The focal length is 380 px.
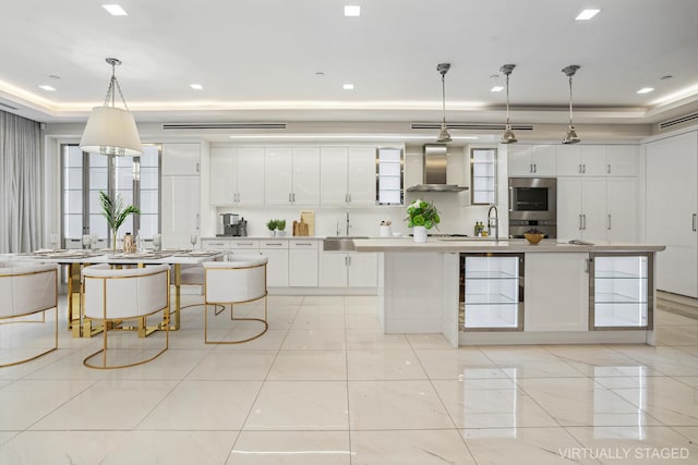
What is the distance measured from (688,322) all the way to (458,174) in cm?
358

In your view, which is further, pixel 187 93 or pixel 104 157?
pixel 104 157

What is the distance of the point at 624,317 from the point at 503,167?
9.96 ft

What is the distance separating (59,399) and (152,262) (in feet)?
4.30

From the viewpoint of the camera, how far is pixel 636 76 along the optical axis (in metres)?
4.33

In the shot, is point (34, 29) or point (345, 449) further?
point (34, 29)

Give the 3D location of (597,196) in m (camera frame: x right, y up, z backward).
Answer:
(3.90, 0.57, -5.98)

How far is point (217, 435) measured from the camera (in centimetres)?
200

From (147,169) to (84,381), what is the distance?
403 centimetres

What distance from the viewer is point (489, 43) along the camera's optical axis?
3.56 m

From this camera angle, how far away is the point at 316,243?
586cm

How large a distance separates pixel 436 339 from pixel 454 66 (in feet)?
9.37

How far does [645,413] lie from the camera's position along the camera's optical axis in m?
2.24

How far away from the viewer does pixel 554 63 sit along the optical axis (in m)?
4.00

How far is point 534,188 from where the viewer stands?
19.4 ft

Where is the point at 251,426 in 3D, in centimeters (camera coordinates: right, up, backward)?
(-54, -106, -209)

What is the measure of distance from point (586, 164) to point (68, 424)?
6853 mm

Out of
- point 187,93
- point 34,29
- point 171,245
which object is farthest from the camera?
point 171,245

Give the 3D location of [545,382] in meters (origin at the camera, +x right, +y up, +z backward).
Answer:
(1.38, -1.06, -2.67)

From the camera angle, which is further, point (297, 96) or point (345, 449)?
point (297, 96)

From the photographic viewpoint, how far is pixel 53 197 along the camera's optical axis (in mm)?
5887

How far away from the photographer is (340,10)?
3.02 metres

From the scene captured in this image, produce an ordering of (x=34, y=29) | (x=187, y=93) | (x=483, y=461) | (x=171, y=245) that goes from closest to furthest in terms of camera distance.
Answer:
(x=483, y=461) < (x=34, y=29) < (x=187, y=93) < (x=171, y=245)
